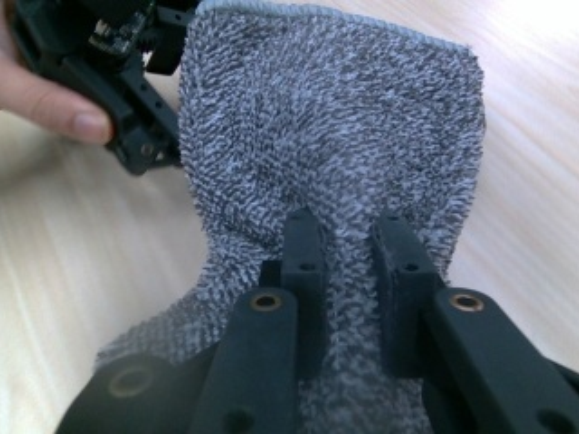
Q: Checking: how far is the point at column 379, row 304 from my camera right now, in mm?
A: 91
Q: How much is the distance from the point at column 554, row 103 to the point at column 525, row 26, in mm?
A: 76
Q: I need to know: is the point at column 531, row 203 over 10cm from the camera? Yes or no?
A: Yes.
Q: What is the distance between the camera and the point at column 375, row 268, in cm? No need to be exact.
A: 9
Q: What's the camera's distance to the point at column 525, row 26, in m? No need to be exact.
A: 0.27
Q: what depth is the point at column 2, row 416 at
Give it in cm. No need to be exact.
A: 18
